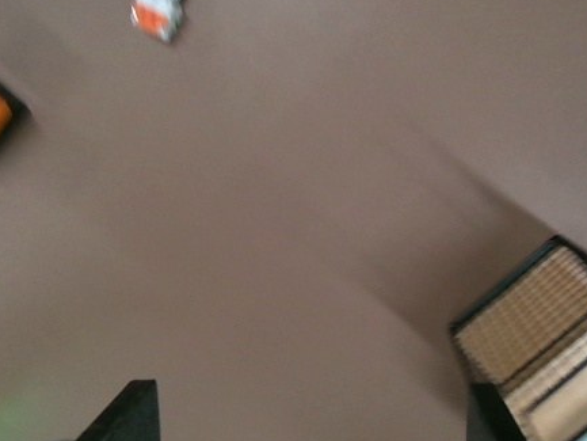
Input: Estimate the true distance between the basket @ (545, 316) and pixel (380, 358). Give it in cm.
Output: 20.4
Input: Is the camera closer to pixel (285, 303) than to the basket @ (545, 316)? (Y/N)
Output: N
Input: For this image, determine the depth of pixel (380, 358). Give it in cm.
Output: 59.2
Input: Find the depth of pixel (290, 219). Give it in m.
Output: 0.572
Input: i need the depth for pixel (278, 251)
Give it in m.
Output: 0.582
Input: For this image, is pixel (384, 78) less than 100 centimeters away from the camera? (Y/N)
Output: Y
